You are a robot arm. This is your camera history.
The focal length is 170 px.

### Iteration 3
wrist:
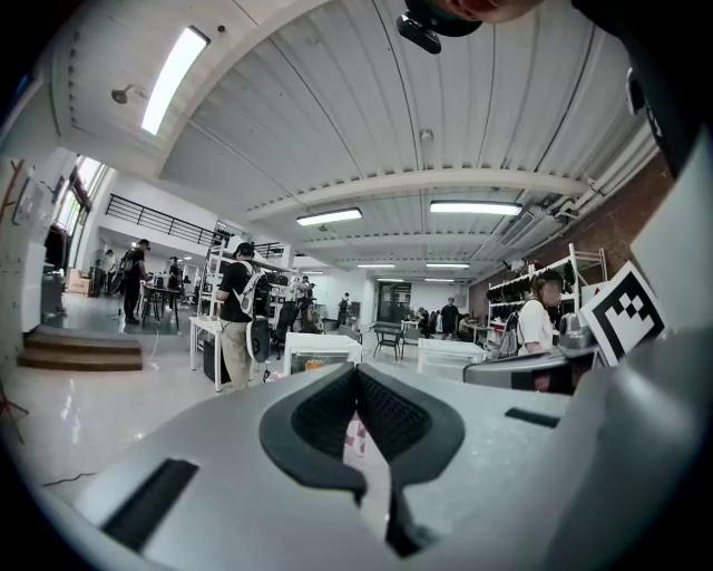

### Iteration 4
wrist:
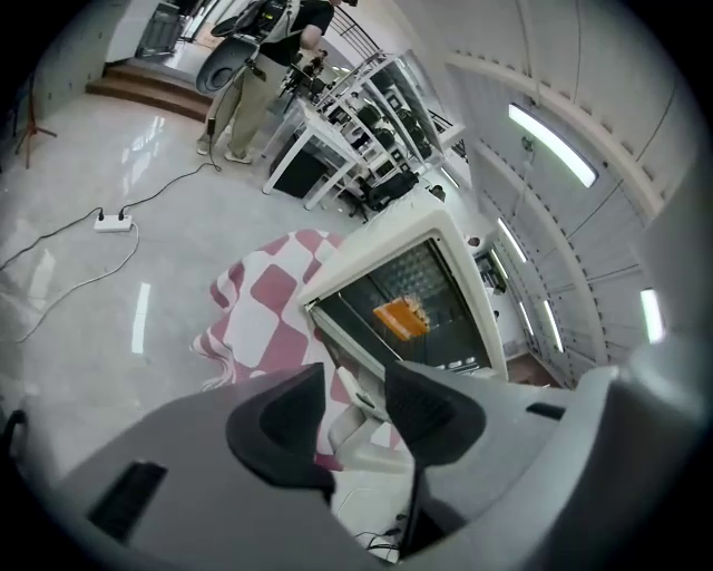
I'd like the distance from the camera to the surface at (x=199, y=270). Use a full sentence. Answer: The camera depth at the surface at (x=199, y=270) is 0.70 meters.
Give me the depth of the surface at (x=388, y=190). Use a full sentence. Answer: By my estimate, the surface at (x=388, y=190) is 2.23 meters from the camera.
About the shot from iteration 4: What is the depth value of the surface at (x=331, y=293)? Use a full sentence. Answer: The photo places the surface at (x=331, y=293) at a depth of 0.25 meters.
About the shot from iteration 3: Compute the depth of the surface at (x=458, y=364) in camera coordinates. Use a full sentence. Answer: The distance between the lens and the surface at (x=458, y=364) is 1.79 meters.
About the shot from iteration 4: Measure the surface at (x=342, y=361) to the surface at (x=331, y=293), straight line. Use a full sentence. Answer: The distance separating the surface at (x=342, y=361) and the surface at (x=331, y=293) is roughly 0.16 meters.
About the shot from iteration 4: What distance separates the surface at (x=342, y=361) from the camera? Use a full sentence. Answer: The surface at (x=342, y=361) sits 0.31 meters from the camera.
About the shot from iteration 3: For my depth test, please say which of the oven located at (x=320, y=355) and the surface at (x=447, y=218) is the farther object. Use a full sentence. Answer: Seen from the camera, of the oven located at (x=320, y=355) and the surface at (x=447, y=218) the further one is the surface at (x=447, y=218).
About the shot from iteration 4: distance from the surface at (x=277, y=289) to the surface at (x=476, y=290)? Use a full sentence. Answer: In the real scene, the surface at (x=277, y=289) and the surface at (x=476, y=290) are separated by 0.29 meters, point to point.
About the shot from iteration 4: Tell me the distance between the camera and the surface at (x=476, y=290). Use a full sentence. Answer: The surface at (x=476, y=290) is at a depth of 0.18 meters.
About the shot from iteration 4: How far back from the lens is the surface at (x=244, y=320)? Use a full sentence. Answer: From where the picture was taken, the surface at (x=244, y=320) is about 0.21 meters away.
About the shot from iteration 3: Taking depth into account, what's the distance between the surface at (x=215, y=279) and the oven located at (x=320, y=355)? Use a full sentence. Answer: As the crow flies, the surface at (x=215, y=279) to the oven located at (x=320, y=355) is 2.45 meters.
